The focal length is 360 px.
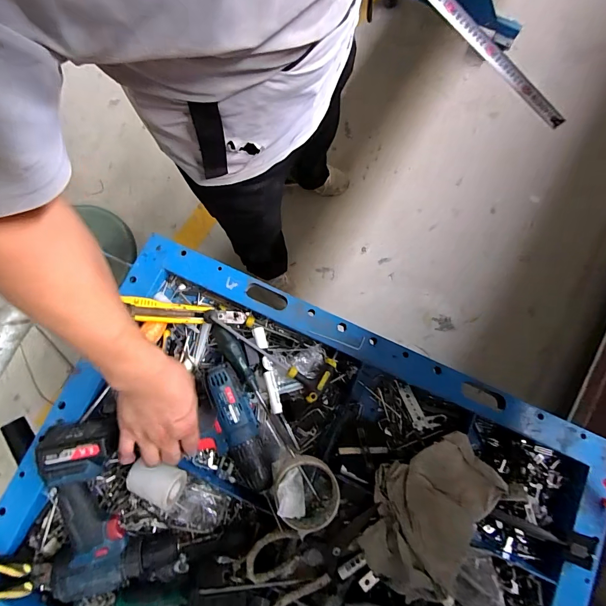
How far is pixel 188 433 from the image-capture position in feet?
1.442

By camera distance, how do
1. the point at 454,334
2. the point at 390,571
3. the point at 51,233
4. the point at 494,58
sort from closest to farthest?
the point at 51,233 < the point at 390,571 < the point at 494,58 < the point at 454,334

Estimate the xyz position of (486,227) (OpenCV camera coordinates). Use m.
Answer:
(0.704, -0.294, 1.412)

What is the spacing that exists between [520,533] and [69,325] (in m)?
0.639

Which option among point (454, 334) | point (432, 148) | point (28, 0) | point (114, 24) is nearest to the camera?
point (28, 0)

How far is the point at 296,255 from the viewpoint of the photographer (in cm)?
136.9

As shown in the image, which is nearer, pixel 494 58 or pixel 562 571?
pixel 562 571

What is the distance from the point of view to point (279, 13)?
25.9cm

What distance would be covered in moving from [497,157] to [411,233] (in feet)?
1.692

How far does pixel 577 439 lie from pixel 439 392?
7.82 inches

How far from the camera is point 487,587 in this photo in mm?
501

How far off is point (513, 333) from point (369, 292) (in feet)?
1.738

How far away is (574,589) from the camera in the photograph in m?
0.516

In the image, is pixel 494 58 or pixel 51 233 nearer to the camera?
pixel 51 233

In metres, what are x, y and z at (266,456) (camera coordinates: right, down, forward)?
(-0.053, 0.216, 0.514)

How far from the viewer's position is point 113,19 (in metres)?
0.201

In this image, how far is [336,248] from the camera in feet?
4.546

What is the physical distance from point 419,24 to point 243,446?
6.424ft

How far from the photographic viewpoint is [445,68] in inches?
63.07

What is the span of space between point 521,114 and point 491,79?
0.207m

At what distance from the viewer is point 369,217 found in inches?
55.29

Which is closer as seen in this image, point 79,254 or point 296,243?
point 79,254

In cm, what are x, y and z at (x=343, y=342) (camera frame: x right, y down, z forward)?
(6.1, 6.0, 55.7)
